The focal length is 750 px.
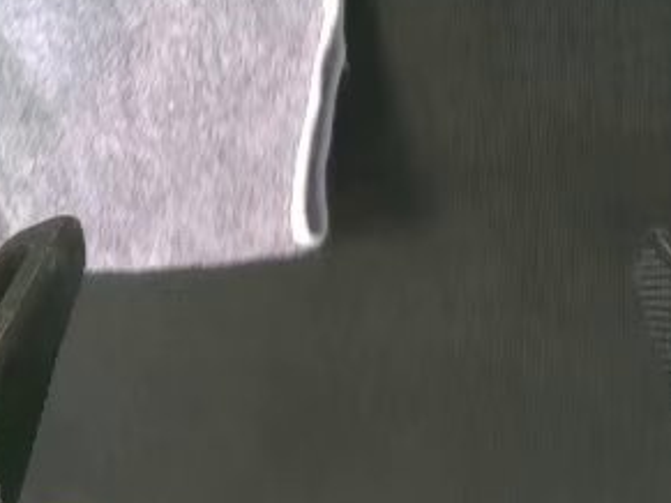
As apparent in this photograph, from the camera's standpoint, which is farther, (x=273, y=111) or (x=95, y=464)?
(x=95, y=464)

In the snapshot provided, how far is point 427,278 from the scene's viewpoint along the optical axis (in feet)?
0.867

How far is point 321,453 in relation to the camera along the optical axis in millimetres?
305

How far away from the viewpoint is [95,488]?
0.349 m

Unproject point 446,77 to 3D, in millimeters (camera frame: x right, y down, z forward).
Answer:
(34, -54, 238)

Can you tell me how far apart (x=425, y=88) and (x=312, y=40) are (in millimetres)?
39

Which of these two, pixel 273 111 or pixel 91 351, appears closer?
pixel 273 111

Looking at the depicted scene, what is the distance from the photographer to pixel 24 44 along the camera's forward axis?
10.37 inches

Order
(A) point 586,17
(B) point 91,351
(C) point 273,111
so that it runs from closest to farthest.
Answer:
1. (A) point 586,17
2. (C) point 273,111
3. (B) point 91,351

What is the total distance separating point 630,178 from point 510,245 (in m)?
0.042

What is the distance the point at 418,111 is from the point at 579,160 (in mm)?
52

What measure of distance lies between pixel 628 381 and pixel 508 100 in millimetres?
105

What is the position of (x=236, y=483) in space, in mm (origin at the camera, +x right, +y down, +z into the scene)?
(-44, 102, 324)

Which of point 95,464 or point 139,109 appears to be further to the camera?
point 95,464

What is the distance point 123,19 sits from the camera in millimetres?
251

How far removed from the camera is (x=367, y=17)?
0.775 ft

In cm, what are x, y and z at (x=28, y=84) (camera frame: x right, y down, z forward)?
(-11.2, -6.1, 26.9)

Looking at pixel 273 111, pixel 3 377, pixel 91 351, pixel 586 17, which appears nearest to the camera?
pixel 3 377

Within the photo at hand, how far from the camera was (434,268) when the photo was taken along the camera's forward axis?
26.2 centimetres

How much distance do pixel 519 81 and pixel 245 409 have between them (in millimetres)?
167

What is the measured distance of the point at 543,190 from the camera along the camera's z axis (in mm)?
243

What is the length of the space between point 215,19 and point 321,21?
0.036 metres

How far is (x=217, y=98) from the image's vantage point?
254 mm
